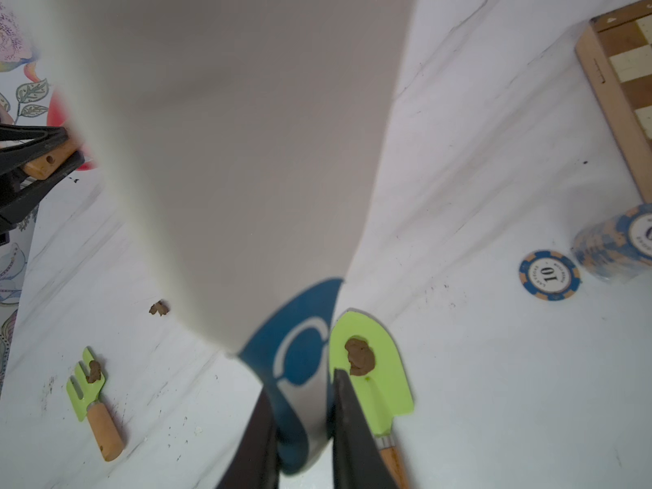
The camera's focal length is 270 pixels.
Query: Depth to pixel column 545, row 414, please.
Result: The distance between the lens and pixel column 545, row 414 is 23.7 cm.
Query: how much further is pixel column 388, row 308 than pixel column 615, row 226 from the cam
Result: Along the optical axis, pixel column 388, row 308 is offset behind pixel column 615, row 226 by 9.0 cm.
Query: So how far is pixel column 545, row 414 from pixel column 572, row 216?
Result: Pixel column 572, row 216 lies at a distance from pixel column 545, row 414 of about 15.7 cm.
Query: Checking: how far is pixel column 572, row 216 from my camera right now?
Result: Along the camera's viewing axis, pixel column 572, row 216 is 26.1 cm out.
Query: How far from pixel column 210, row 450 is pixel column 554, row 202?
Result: The distance separating pixel column 554, row 202 and pixel column 210, row 450 is roughly 44.2 cm.
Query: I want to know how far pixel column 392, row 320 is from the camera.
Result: Along the camera's viewing axis, pixel column 392, row 320 is 29.1 cm out.
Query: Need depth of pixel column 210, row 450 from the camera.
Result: From the lens, pixel column 210, row 450 is about 32.5 cm away.
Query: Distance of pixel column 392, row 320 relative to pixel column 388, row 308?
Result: Pixel column 392, row 320 lies at a distance from pixel column 388, row 308 of about 1.1 cm.
